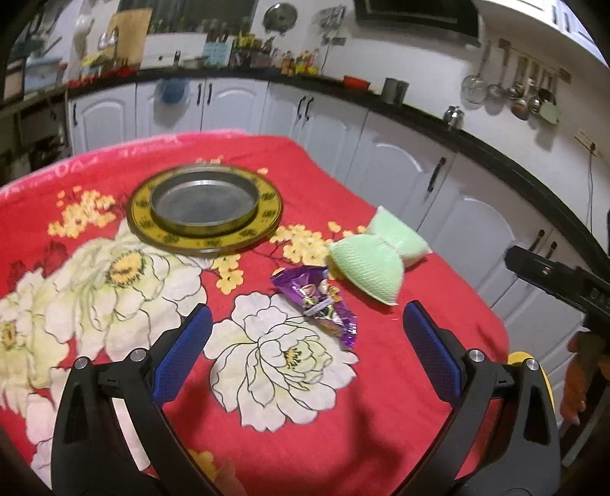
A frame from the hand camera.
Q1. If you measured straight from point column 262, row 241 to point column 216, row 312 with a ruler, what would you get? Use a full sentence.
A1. Point column 262, row 241 and point column 216, row 312 are 9.9 centimeters apart.

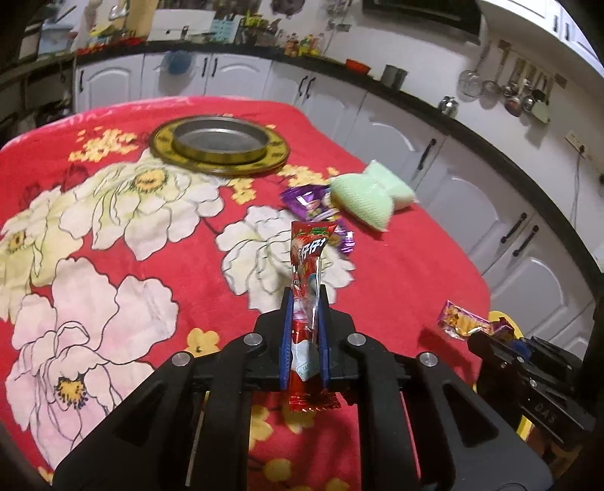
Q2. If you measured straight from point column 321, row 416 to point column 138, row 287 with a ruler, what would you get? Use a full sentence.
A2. Point column 321, row 416 and point column 138, row 287 are 14.1 centimeters apart.

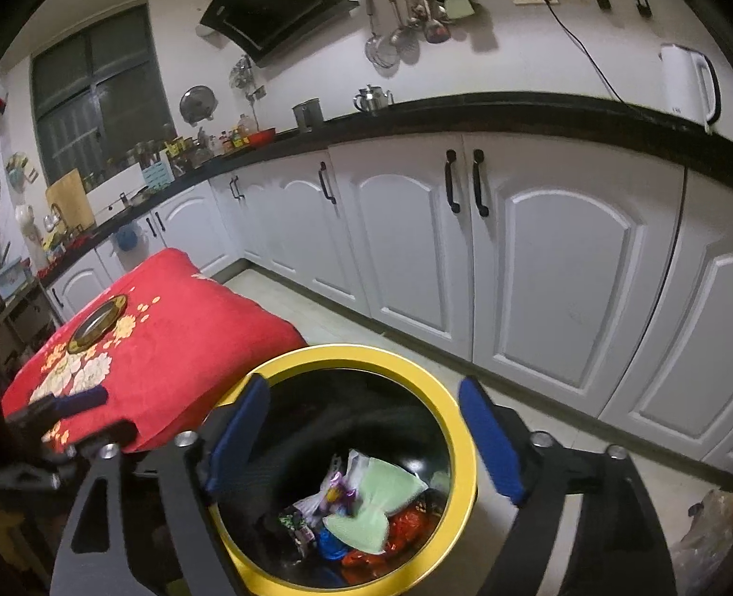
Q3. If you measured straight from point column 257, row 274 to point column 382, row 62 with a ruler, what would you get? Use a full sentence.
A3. Point column 257, row 274 and point column 382, row 62 are 140.5 centimeters apart.

